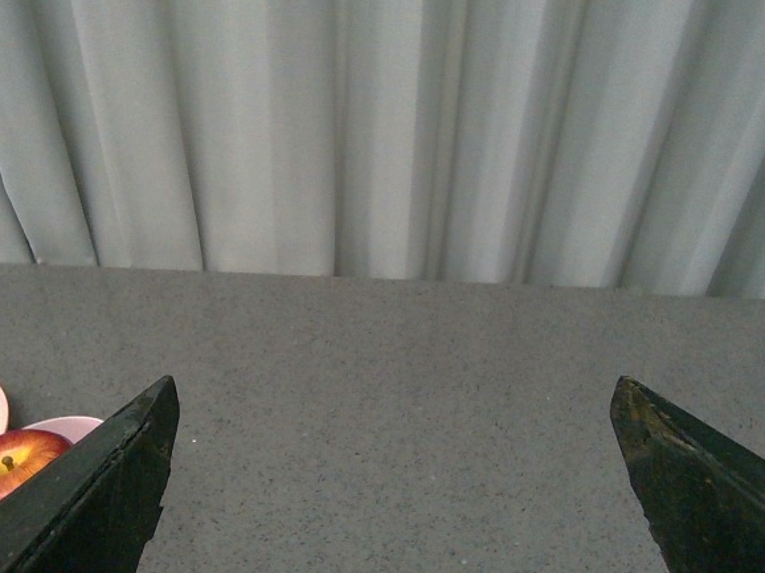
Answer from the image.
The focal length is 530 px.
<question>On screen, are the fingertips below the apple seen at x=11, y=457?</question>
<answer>nope</answer>
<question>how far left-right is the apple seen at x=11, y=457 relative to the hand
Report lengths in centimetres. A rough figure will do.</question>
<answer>21 cm to the left</answer>
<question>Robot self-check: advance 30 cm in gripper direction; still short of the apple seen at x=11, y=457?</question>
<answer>nope</answer>
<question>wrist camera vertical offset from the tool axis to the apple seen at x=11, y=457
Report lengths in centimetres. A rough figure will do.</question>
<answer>19 cm down</answer>
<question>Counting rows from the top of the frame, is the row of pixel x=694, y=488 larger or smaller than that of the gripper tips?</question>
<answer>larger</answer>
